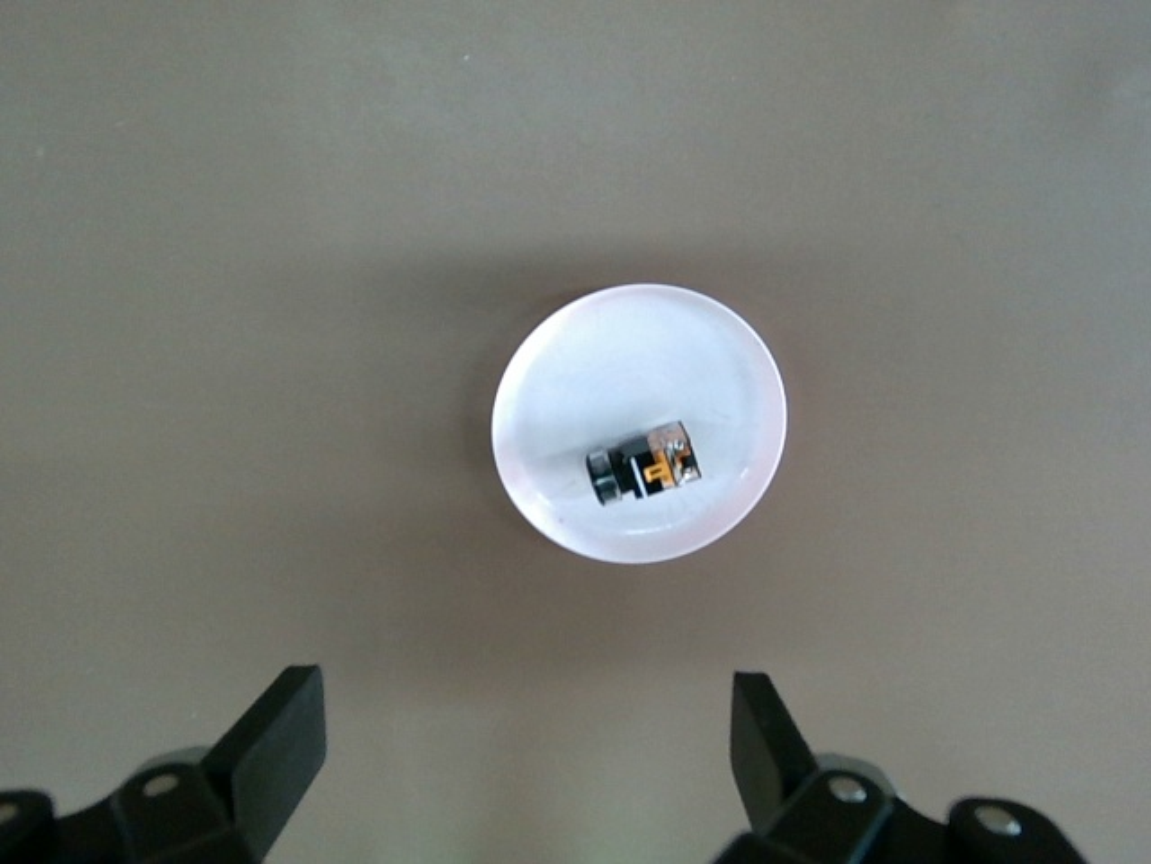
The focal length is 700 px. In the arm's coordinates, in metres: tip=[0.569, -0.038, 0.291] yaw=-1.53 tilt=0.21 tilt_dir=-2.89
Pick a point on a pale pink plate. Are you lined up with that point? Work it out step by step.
Pale pink plate: at (558, 470)
Going straight down, the gripper lands at: (536, 384)
Gap right in the picture ~ 0.013 m
Gap up in the picture ~ -0.060 m
Picture right, in the arm's axes = (cos(yaw), sin(yaw)) = (cos(-1.53), sin(-1.53)) = (0.041, -0.999)
Picture up, in the arm's axes = (-sin(yaw), cos(yaw)) = (0.999, 0.041)
Move = gap right * picture right + gap up * picture up = 0.013 * (0.041, -0.999) + (-0.060) * (0.999, 0.041) = (-0.059, -0.015) m
Goal = tip + move = (0.569, -0.038) + (-0.059, -0.015) = (0.510, -0.053) m
Length of the move = sqrt((-0.059)**2 + (-0.015)**2) = 0.061 m
Lined up (within 0.02 m)? 0.061 >= 0.02, so no
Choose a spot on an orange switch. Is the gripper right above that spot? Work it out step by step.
Orange switch: at (646, 467)
Going straight down, the gripper lands at: (536, 384)
Gap right in the picture ~ 0.065 m
Gap up in the picture ~ -0.046 m
Picture right, in the arm's axes = (cos(yaw), sin(yaw)) = (cos(-1.53), sin(-1.53)) = (0.041, -0.999)
Picture up, in the arm's axes = (-sin(yaw), cos(yaw)) = (0.999, 0.041)
Move = gap right * picture right + gap up * picture up = 0.065 * (0.041, -0.999) + (-0.046) * (0.999, 0.041) = (-0.043, -0.067) m
Goal = tip + move = (0.569, -0.038) + (-0.043, -0.067) = (0.526, -0.105) m
Length of the move = sqrt((-0.043)**2 + (-0.067)**2) = 0.080 m
Lined up (within 0.02 m)? 0.080 >= 0.02, so no
